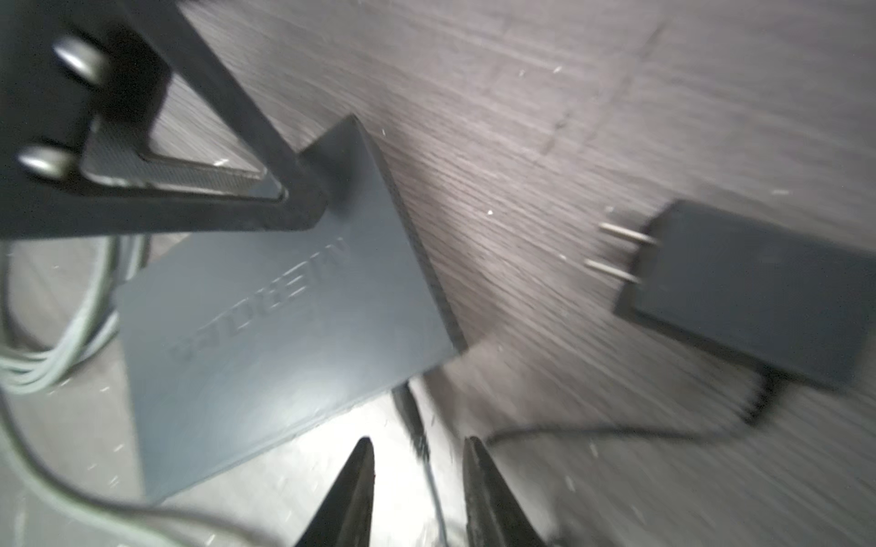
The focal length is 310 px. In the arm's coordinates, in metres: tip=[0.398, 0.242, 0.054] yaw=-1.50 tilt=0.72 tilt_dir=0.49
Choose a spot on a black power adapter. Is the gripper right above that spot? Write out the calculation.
Black power adapter: pixel (758, 293)
Going straight down, the gripper lands at: (444, 421)
Gap right in the image ≈ 0.094 m
Gap up in the image ≈ 0.043 m
Image right, in the arm's axes = (cos(yaw), sin(yaw)) = (cos(-1.50), sin(-1.50)) = (0.071, -0.997)
Image up, in the arm's axes = (-sin(yaw), cos(yaw)) = (0.997, 0.071)
Move = gap right × image right + gap up × image up = 0.094 × (0.071, -0.997) + 0.043 × (0.997, 0.071) = (0.050, -0.091) m
New position = tip + move = (0.398, 0.242) + (0.050, -0.091) = (0.448, 0.151) m
Distance to move = √(0.050² + (-0.091)²) = 0.104 m
Lined up (within 0.02 m)? 0.104 ≥ 0.02, so no
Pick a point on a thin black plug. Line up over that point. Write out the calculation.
Thin black plug: pixel (411, 411)
Going straight down, the gripper lands at: (444, 421)
Gap right in the image ≈ -0.014 m
Gap up in the image ≈ 0.004 m
Image right, in the arm's axes = (cos(yaw), sin(yaw)) = (cos(-1.50), sin(-1.50)) = (0.071, -0.997)
Image up, in the arm's axes = (-sin(yaw), cos(yaw)) = (0.997, 0.071)
Move = gap right × image right + gap up × image up = -0.014 × (0.071, -0.997) + 0.004 × (0.997, 0.071) = (0.003, 0.014) m
New position = tip + move = (0.398, 0.242) + (0.003, 0.014) = (0.401, 0.256) m
Distance to move = √(0.003² + 0.014²) = 0.014 m
Already lined up (within 0.02 m)? 0.014 < 0.02, so yes
